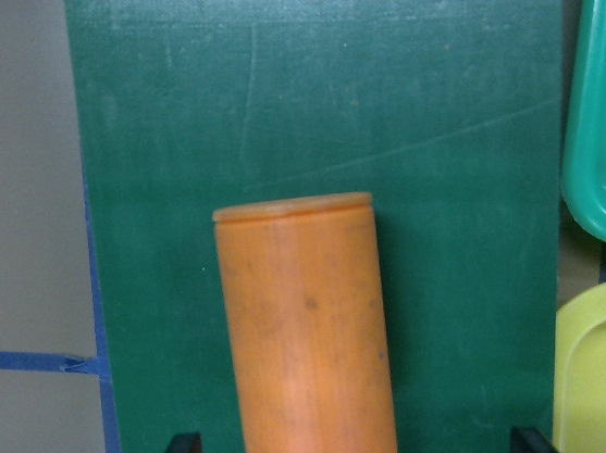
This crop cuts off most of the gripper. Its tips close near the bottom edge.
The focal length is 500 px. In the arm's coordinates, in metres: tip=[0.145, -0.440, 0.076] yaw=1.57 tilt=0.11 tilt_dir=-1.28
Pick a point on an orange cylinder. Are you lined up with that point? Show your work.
Orange cylinder: at (297, 258)
Spot straight below the gripper: (353, 446)
Error right in the picture ~ -0.012 m
Error up in the picture ~ 0.064 m
Picture right, in the arm's axes = (cos(yaw), sin(yaw)) = (cos(1.57), sin(1.57)) = (0.001, 1.000)
Picture up, in the arm's axes = (-sin(yaw), cos(yaw)) = (-1.000, 0.001)
Move = error right * picture right + error up * picture up = -0.012 * (0.001, 1.000) + 0.064 * (-1.000, 0.001) = (-0.064, -0.012) m
Target = tip + move = (0.145, -0.440) + (-0.064, -0.012) = (0.081, -0.452) m
Length of the move = sqrt((-0.064)**2 + (-0.012)**2) = 0.065 m
Lined up (within 0.02 m)? 0.065 >= 0.02, so no
